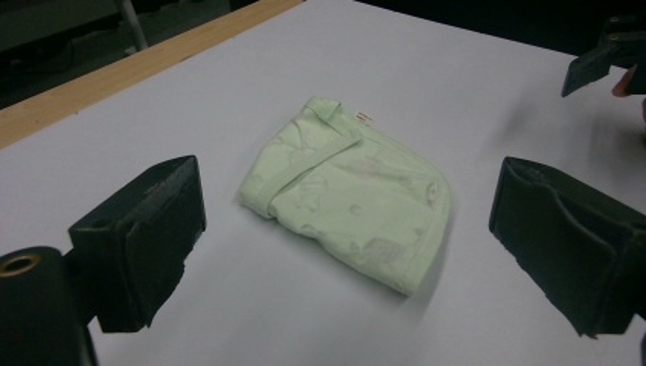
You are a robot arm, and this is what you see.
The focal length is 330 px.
The pale green cloth at (346,186) measures 13.8 cm across.
The pale green cloth at (346,186) appears at a camera distance of 22.8 cm.
